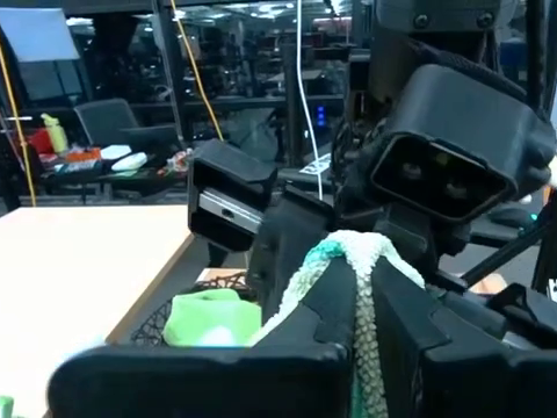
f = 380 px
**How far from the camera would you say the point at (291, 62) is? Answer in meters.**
Roughly 1.165 m from the viewpoint.

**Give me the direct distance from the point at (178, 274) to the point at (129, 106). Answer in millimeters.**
It's about 2615 mm.

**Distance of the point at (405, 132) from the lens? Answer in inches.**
Somewhere near 5.2 in.

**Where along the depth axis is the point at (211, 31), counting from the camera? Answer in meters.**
Roughly 3.591 m.

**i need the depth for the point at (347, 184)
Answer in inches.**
Depth: 6.8 in.

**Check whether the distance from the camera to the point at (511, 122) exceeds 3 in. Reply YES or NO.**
YES

